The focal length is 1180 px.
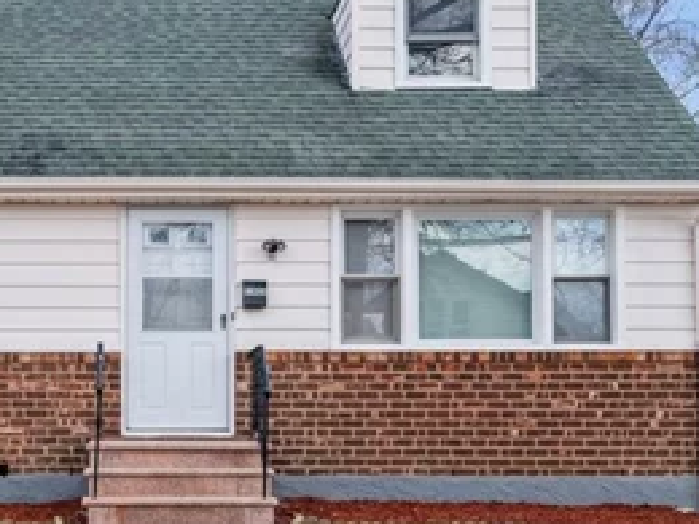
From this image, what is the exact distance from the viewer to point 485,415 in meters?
11.2

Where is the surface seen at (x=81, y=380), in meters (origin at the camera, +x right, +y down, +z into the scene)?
(-2.47, 1.09, 10.73)

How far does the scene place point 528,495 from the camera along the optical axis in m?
11.2

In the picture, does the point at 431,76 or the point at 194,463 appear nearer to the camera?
the point at 194,463

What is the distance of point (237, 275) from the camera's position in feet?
36.3

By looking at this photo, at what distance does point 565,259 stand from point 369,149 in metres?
2.09

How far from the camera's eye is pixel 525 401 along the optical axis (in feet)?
37.1

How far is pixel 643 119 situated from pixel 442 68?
2.03 m

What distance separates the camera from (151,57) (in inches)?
499

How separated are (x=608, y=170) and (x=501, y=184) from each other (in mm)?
1049

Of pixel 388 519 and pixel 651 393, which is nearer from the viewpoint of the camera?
pixel 388 519

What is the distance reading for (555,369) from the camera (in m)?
11.3

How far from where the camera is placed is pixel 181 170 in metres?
11.0

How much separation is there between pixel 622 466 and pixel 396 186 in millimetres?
3327

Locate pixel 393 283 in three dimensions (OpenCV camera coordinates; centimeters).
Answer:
(39, 21, 1134)

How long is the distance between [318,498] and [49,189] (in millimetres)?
3757

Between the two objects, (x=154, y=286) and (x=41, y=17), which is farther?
(x=41, y=17)

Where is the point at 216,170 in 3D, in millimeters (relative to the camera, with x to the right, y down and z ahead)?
(-1234, -844, 11010)

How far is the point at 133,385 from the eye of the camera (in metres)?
10.9

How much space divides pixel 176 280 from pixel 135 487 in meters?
2.32

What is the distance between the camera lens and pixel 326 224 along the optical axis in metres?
11.2
